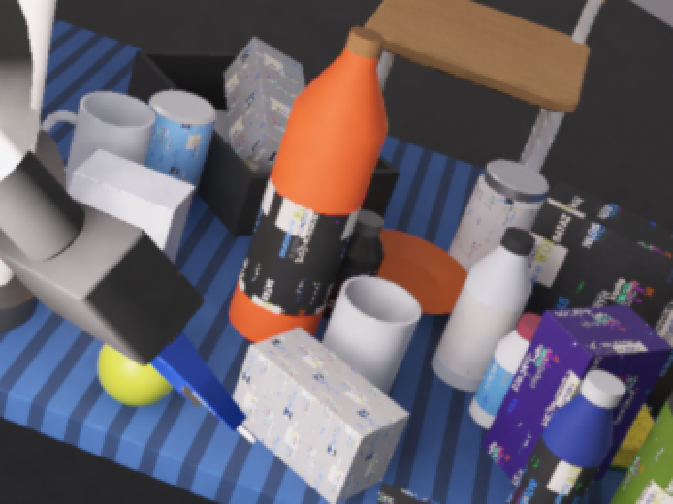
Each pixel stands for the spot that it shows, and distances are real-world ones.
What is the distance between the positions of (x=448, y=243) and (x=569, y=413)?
1.630 feet

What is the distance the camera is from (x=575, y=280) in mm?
1263

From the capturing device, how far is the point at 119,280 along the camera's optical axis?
660mm

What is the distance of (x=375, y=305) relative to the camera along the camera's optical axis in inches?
46.08

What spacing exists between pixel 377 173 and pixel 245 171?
167mm

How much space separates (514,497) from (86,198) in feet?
1.57

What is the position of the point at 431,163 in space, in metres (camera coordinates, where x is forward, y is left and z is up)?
(1.651, -0.124, 0.116)

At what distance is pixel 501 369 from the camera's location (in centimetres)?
115.4

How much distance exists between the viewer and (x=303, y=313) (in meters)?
1.17

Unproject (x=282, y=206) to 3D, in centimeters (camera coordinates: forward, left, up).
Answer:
(111.9, 4.9, 4.1)

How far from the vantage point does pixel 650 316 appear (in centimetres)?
124.5

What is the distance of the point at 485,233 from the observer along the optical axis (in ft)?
4.52

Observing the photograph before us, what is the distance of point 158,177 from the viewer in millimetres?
1196
